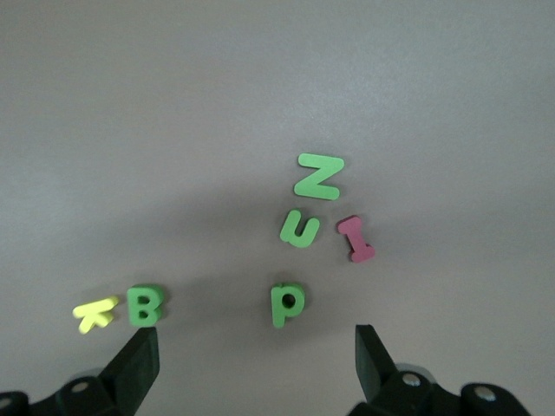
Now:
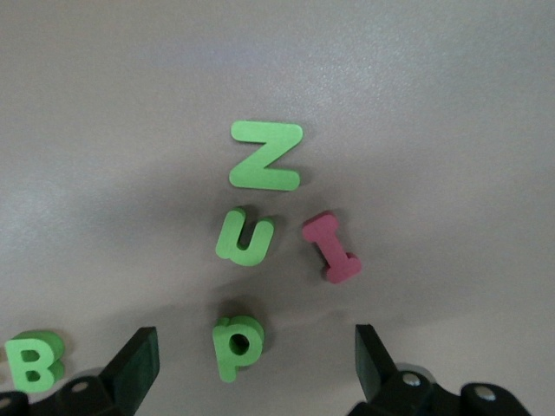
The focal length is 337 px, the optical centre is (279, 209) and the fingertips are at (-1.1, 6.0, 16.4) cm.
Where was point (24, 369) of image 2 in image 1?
[138, 309]
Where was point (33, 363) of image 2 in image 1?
[145, 305]
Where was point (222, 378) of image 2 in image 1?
[274, 324]
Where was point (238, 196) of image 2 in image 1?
[297, 201]
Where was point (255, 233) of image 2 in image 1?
[307, 226]
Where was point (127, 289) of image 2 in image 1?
[215, 259]
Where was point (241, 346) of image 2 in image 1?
[288, 303]
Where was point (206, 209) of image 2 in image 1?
[275, 208]
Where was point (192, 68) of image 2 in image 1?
[274, 118]
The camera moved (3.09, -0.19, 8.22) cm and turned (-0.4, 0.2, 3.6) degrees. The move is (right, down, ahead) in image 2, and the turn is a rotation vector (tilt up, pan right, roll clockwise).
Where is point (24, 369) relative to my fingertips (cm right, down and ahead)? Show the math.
Same point in image 1: (138, 309)
Lens distortion: small
Without the rotation = (138, 309) rotated by (0.4, -0.2, -3.6) degrees = (143, 315)
Parallax in x = 143 − 24 = 119 px
Pixels from centre = 143 − 279 = -136 px
Depth = (focal length × move right − pixels from centre × move ahead) ÷ parallax = (337 × 3.09 − (-136) × 8.22) ÷ 119 = (1041.33 − (-1117.92)) ÷ 119 = 2159.25 ÷ 119 = 18.1 cm
Right of the camera ≈ -13.8 cm
Down from the camera ≈ 8.8 cm
From the fingertips = (right, down, depth) − fingertips = (-13.8, 8.8, 18.1) − (-1.1, 6.0, 16.4) = (-12.7, 2.8, 1.7) cm
Between the fingers? no
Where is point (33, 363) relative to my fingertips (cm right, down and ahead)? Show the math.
Same point in image 1: (145, 305)
Lens distortion: small
Without the rotation = (145, 305) rotated by (0.4, -0.2, -3.6) degrees = (150, 311)
Parallax in x = 150 − 33 = 117 px
Pixels from centre = 150 − 279 = -129 px
Depth = (focal length × move right − pixels from centre × move ahead) ÷ parallax = (337 × 3.09 − (-129) × 8.22) ÷ 117 = (1041.33 − (-1060.38)) ÷ 117 = 2101.71 ÷ 117 = 18.0 cm
Right of the camera ≈ -13.3 cm
Down from the camera ≈ 8.3 cm
From the fingertips = (right, down, depth) − fingertips = (-13.3, 8.3, 18.0) − (-1.1, 6.0, 16.4) = (-12.2, 2.3, 1.6) cm
Between the fingers? no
